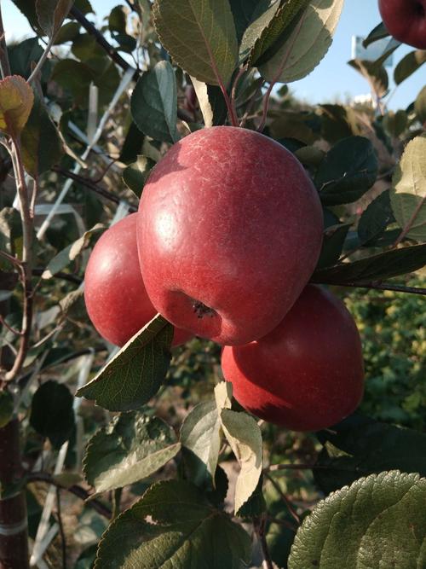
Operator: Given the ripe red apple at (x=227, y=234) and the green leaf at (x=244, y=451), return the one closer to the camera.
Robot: The ripe red apple.
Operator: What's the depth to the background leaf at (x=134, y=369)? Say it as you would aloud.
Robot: Three hundred fifty millimetres.
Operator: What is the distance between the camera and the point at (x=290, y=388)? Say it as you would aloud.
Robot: Three hundred sixty-nine millimetres.
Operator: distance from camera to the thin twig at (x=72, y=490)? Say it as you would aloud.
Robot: Five hundred twenty-nine millimetres.
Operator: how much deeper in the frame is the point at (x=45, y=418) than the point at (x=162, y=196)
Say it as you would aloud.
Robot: Two hundred thirty-seven millimetres.
